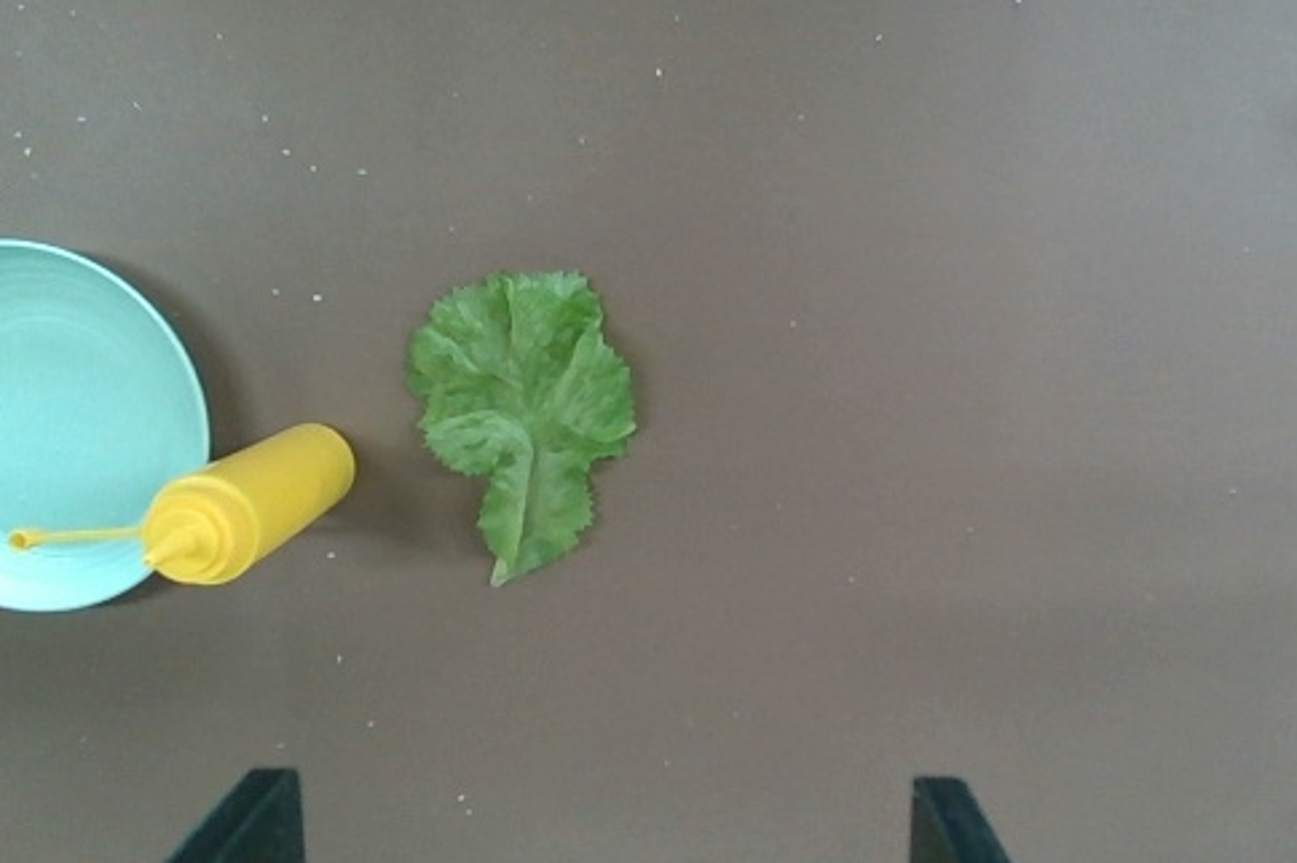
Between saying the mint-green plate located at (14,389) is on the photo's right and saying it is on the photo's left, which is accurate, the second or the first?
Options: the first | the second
the second
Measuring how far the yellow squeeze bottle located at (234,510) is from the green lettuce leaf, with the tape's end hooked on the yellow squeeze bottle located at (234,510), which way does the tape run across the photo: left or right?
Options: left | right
right
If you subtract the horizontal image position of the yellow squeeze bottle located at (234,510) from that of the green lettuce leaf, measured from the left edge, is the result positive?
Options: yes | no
yes
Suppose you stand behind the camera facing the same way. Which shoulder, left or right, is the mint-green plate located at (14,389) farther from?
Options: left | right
right
